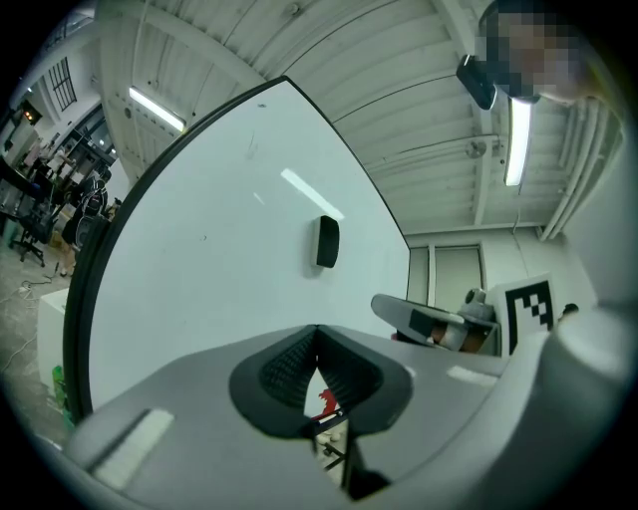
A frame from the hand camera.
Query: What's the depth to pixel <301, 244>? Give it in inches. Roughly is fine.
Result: About 11 in.
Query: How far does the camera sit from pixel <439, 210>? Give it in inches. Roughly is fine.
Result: About 64 in.
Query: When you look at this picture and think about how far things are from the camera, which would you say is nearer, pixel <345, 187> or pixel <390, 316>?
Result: Pixel <390, 316>.
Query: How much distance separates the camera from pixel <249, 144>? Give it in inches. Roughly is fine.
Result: About 8 in.
